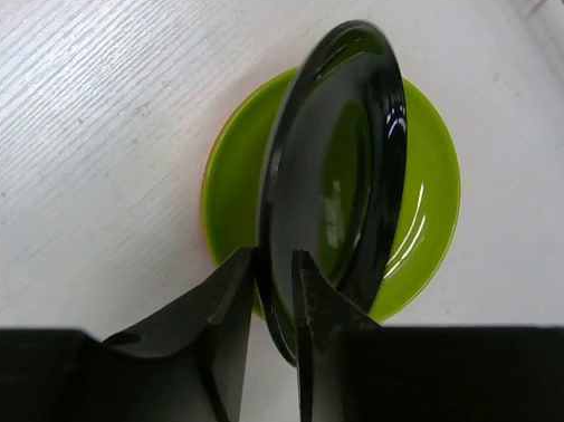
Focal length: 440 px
Prompt: Ignoring left-right and up-down, how far ahead of the fingers along the tool axis is the green plate seen at 232,173?
Response: Estimated 7.5 centimeters.

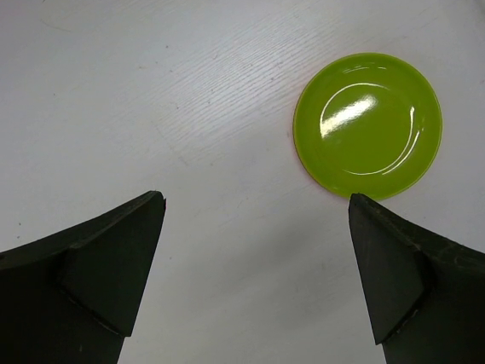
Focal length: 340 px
Prompt: Ignoring left-right and up-down, how far ahead of the fingers along the tool axis is the green plate seen at 368,116?
Response: Estimated 18.3 centimeters.

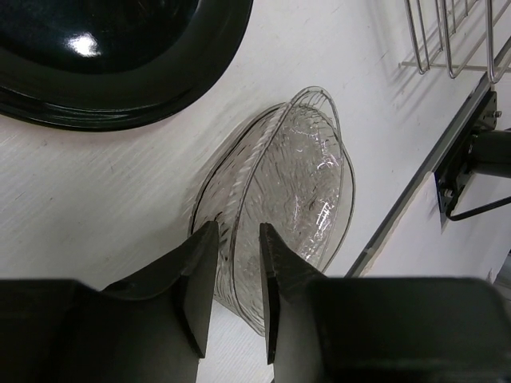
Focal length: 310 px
Prompt: Ignoring left-right and up-down, how far ahead of the fingers along the tool axis is the rack seen at 433,40?
Response: Estimated 25.2 centimeters.

